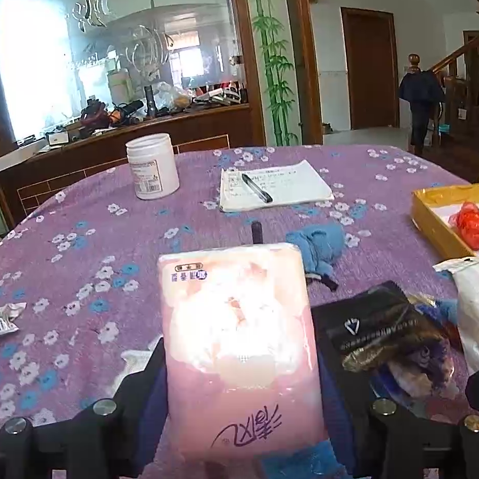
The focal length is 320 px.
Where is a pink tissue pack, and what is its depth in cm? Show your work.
Pixel: (240, 352)
Endpoints: (166, 361), (314, 343)
Span in the image = √((314 - 166)² + (361 - 343)²) = 149 px
Real span ≈ 5.1 cm
Depth = focal length × real span / span in the image = 320 × 5.1 / 149 = 11.0 cm
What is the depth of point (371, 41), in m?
3.800
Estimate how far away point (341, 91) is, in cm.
422.6
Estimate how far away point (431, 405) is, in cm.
16.6
